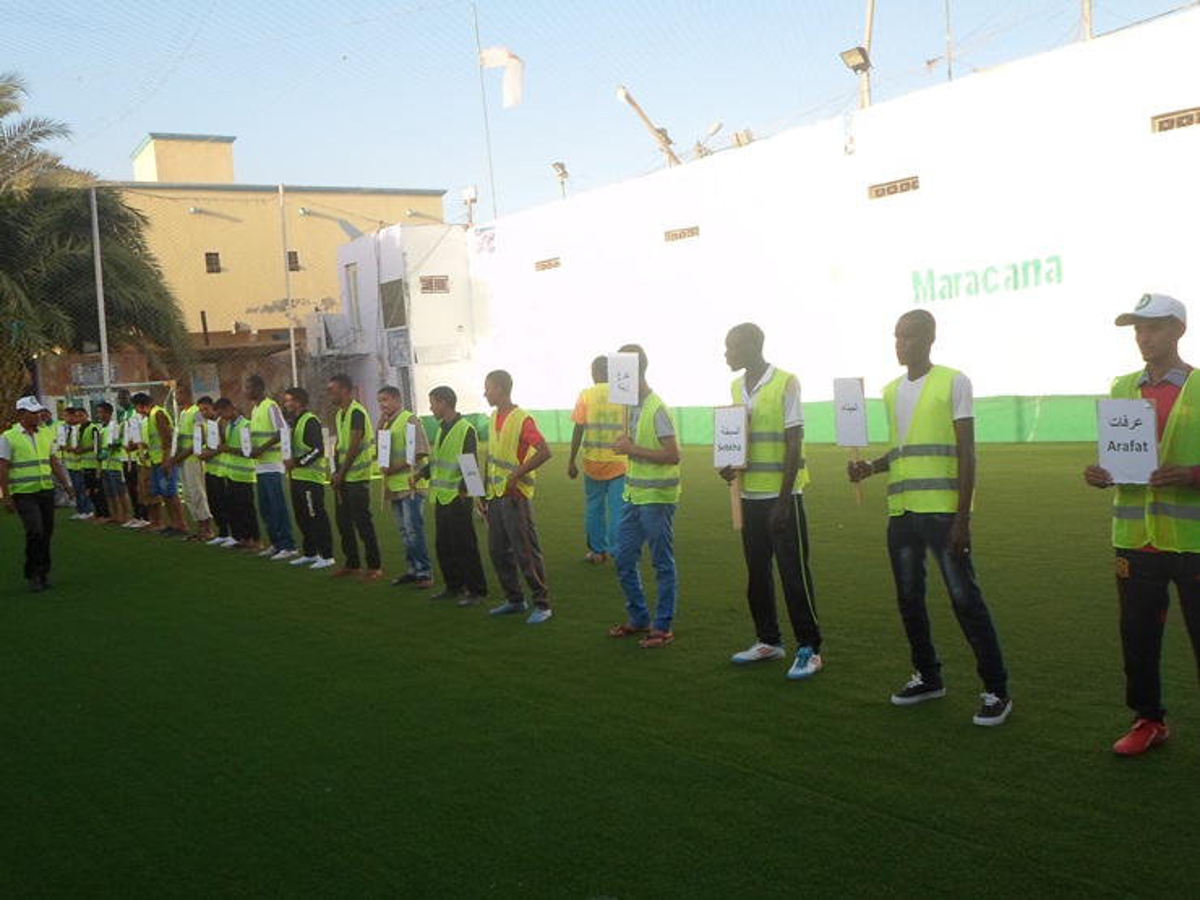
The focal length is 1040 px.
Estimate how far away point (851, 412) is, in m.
4.490
